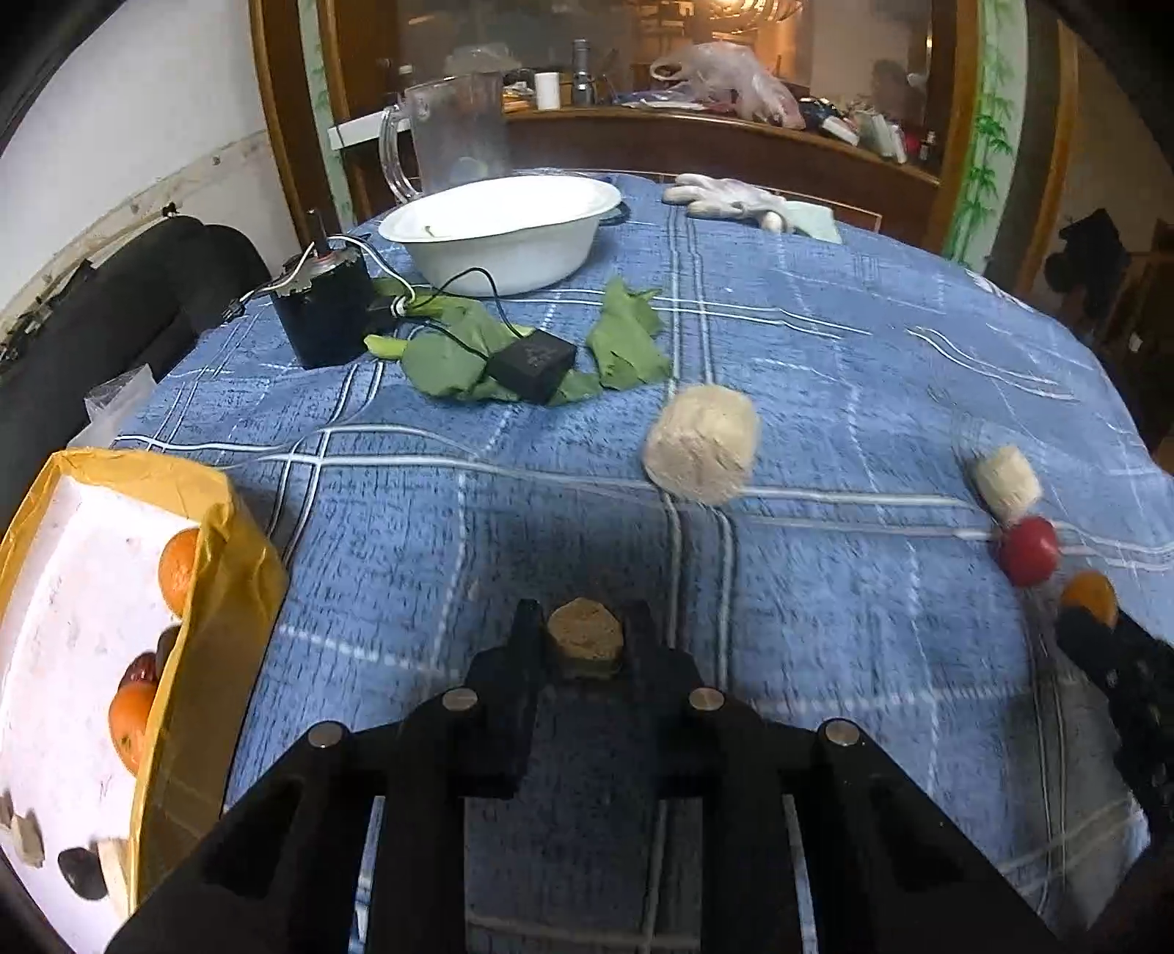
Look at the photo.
[request] Report the depth value at the yellow-edged box. (Unit: centimeters)
[reply] 9.7
[request] Does the black block measure wider than 1.3 cm across? Write 1 for yes and 0 for no.
[reply] 1
